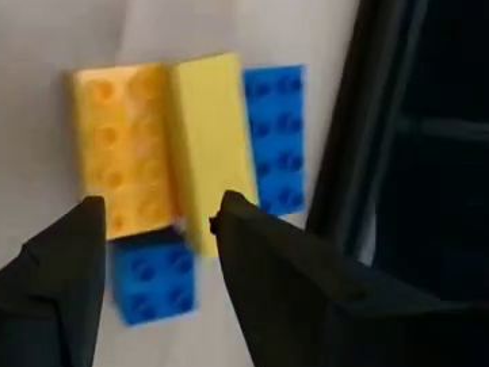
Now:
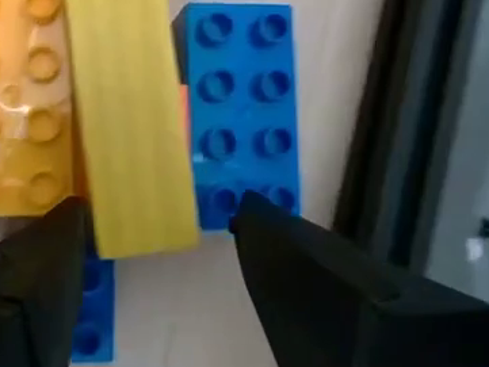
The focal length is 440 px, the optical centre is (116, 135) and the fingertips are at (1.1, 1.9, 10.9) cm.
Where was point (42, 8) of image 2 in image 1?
[140, 87]
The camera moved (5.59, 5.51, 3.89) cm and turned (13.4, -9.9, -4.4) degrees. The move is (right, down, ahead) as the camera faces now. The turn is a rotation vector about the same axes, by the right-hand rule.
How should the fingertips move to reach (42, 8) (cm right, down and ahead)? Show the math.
Match in image 1: (140, 87)
Lens distortion: small
With the camera's turn undone = (140, 87) rotated by (-13.4, 9.9, 4.4) degrees = (218, 196)
Disparity in y = 196 - 8 = 188 px
Pixels from centre = 196 - 135 = 61 px
Depth = (focal length * move down - pixels from centre * move ahead) / disparity = (440 * 5.51 - 61 * 3.89) / 188 = (2424.4 - 237.29) / 188 = 2187.11 / 188 = 11.6 cm
Right of the camera = (x - centre x) * depth / focal length = (42 - 116) * 11.6 / 440 = -2.0 cm
Down from the camera = (y - centre y) * depth / focal length = (8 - 135) * 11.6 / 440 = -3.3 cm
From the fingertips = (right, down, depth) - fingertips = (-2.0, -3.3, 11.6) - (1.1, 1.9, 10.9) = (-3.1, -5.2, 0.7) cm
Between the fingers? no
